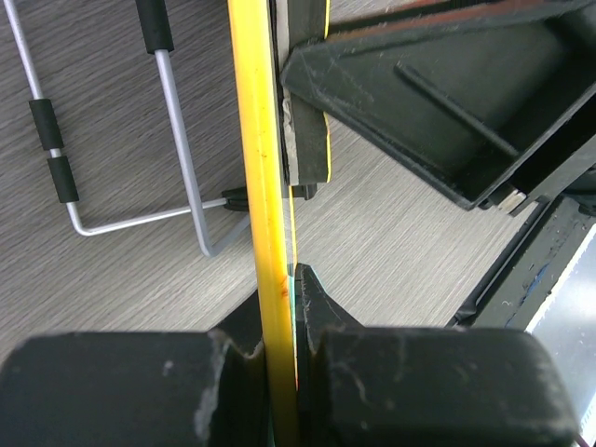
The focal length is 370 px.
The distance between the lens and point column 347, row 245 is 340 millimetres.
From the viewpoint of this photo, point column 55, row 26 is 202 millimetres away.
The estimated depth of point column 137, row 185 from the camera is 235 millimetres.
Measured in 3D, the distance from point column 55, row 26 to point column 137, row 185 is 97 millimetres.
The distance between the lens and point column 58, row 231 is 215 millimetres.
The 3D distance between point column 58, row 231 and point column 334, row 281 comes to 219 millimetres.
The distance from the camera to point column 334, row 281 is 337 millimetres.
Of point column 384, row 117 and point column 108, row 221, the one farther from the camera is point column 108, row 221.
